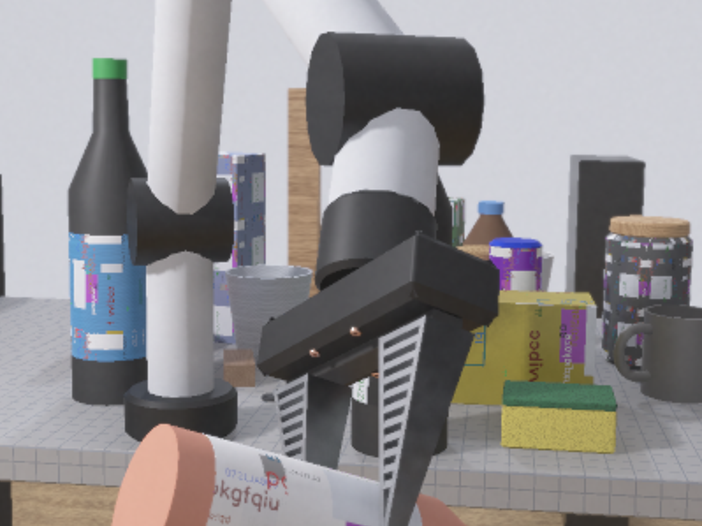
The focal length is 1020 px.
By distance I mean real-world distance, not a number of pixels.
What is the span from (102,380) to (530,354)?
14.78 inches

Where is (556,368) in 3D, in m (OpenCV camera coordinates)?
(0.182, 0.093, 0.900)

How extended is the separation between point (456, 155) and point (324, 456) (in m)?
0.167

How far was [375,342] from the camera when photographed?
44.5cm

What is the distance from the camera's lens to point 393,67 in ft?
1.623

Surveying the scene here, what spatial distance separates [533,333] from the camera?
89.8cm

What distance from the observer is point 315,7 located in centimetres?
53.8

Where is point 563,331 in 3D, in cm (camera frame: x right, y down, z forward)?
(18.8, 6.0, 89.5)

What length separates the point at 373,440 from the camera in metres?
0.774

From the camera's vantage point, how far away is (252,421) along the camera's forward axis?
2.832 feet

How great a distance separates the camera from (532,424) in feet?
2.590

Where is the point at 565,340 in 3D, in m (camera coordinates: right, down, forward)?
(0.189, 0.068, 0.895)

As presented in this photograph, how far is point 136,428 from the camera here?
0.803 meters

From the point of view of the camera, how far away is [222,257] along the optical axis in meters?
0.809
